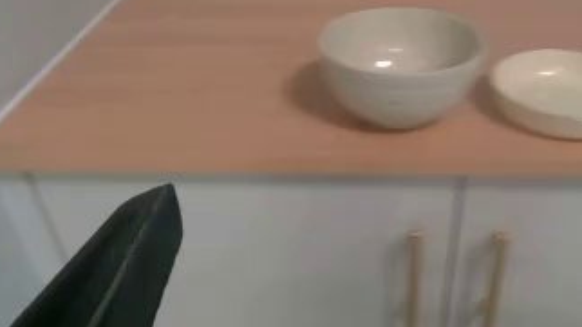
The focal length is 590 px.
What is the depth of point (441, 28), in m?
0.53
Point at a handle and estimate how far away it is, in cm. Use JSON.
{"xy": [501, 241], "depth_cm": 52.2}
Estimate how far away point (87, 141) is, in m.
0.46
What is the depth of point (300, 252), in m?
0.54
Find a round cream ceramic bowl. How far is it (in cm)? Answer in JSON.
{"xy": [402, 53], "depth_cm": 53.9}
